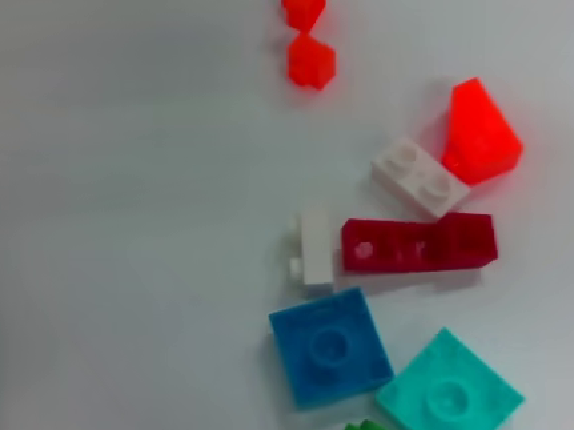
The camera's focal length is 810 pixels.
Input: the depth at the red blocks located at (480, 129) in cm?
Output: ~28.7 cm
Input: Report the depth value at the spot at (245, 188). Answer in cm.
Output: ~29.6 cm
